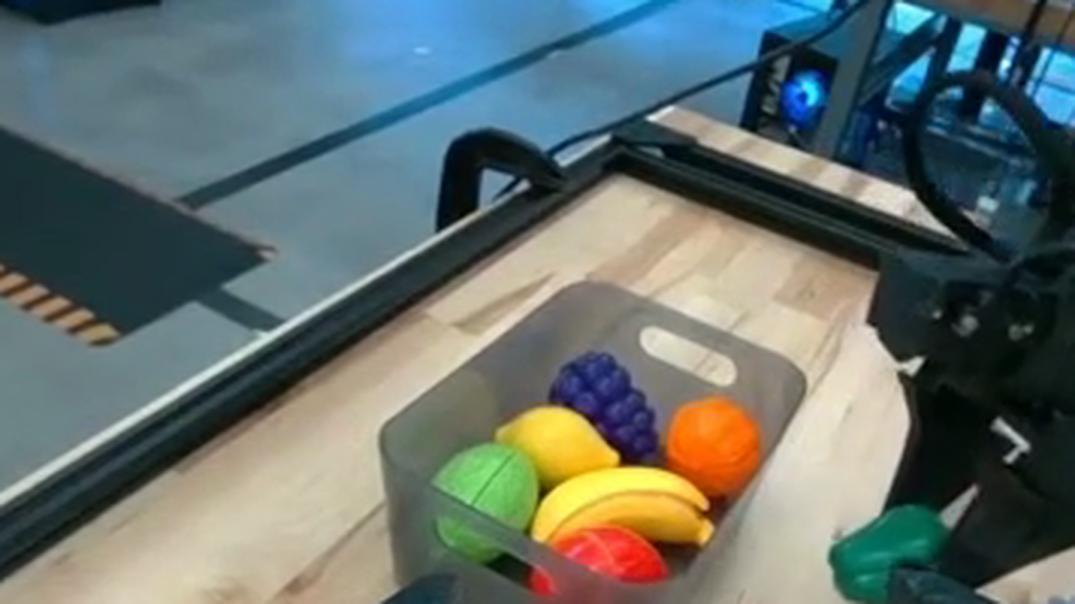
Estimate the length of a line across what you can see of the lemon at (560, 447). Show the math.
Physical span ≈ 4.4 cm
Endpoints: (521, 413), (587, 471)
Span in pixels = √((587 - 521)² + (471 - 413)²) = 88 px
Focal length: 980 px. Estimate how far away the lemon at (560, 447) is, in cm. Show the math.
Distance from the camera = focal length × physical span / span in pixels = 980 × 4.4 / 88 = 49.0 cm
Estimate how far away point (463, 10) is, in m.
3.912
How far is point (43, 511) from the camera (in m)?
0.435
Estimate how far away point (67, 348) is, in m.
1.890
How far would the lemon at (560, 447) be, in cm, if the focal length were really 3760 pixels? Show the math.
Distance from the camera = focal length × physical span / span in pixels = 3760 × 4.4 / 88 = 188.0 cm
